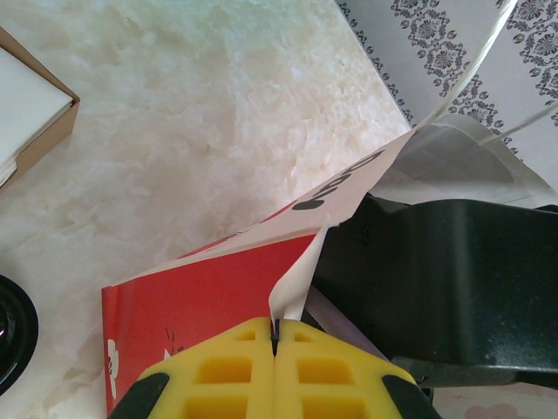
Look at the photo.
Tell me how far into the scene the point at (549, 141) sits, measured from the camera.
58 cm

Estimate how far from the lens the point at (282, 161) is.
43 cm

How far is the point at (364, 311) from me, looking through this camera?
9 cm

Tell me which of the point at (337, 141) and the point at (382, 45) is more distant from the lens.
the point at (382, 45)

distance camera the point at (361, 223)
10 cm

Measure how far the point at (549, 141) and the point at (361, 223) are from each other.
67 cm

